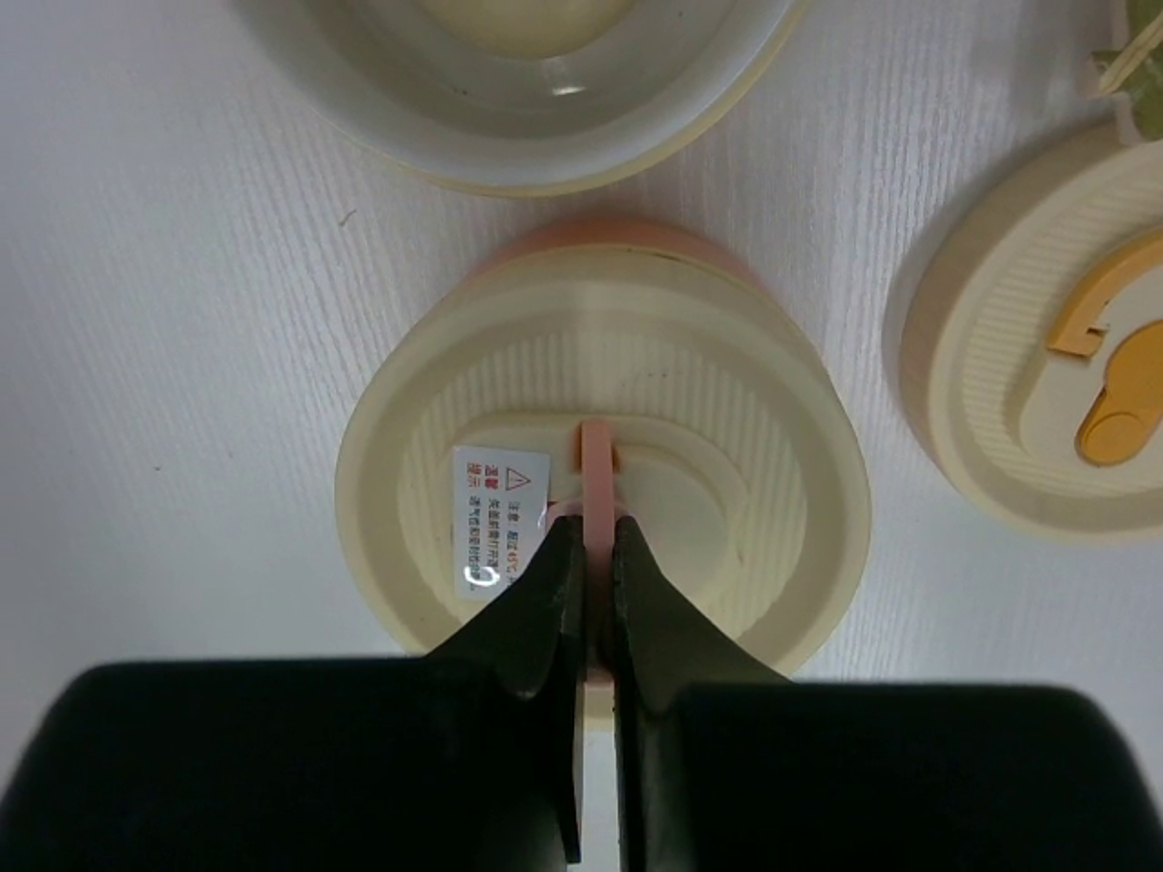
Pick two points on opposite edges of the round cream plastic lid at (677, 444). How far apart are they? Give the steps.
Physical size ≈ 10.6 cm
Opposite edges: (347, 425), (862, 455)
Size in the image = √((862 − 347)² + (455 − 425)²) = 516 px
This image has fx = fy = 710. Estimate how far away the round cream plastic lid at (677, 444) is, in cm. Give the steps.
Depth = focal length × physical size ÷ size in the image = 710 × 10.6 ÷ 516 = 14.6 cm
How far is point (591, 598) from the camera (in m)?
0.096
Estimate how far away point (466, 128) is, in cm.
13.7
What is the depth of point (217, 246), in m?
0.196
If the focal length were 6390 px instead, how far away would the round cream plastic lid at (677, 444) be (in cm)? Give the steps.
Depth = focal length × physical size ÷ size in the image = 6390 × 10.6 ÷ 516 = 131.3 cm
